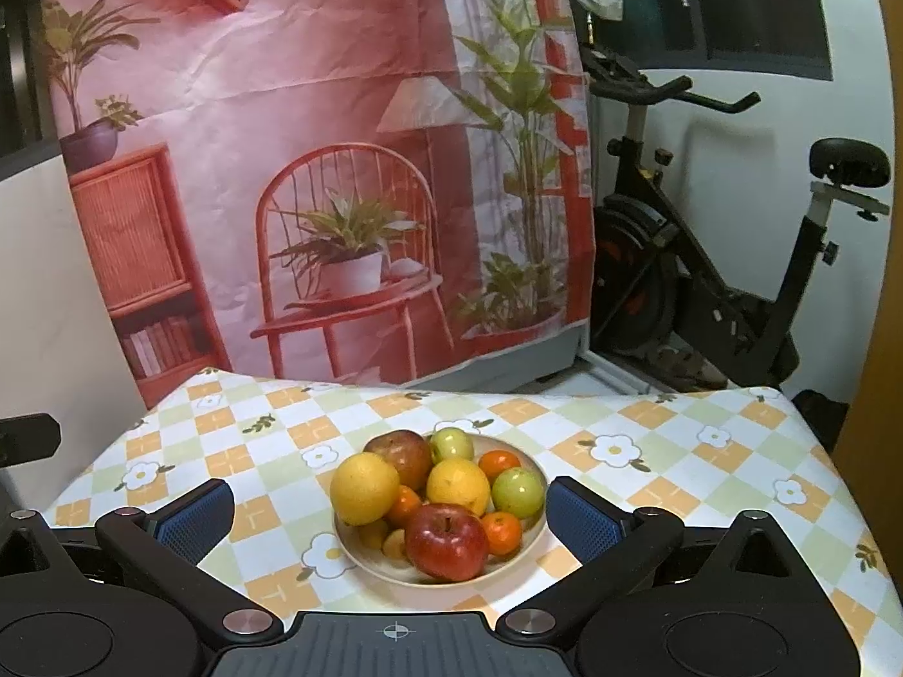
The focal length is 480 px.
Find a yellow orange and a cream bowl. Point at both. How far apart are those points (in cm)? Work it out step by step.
Yellow orange: at (363, 486), depth ~ 37.4 cm
Cream bowl: at (530, 540), depth ~ 36.0 cm
Gap in the image plane ~ 14.2 cm
Depth gap = 37.4 - 36.0 = 1.4 cm
Total distance = sqrt(gap in the image plane**2 + depth gap**2) = sqrt(14.2**2 + 1.4**2) = 14.3 cm
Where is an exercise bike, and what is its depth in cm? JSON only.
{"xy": [714, 281], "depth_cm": 92.3}
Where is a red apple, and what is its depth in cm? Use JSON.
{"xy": [447, 540], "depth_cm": 33.3}
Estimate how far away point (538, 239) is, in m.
1.198
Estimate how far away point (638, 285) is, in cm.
125.4
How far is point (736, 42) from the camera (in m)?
0.918
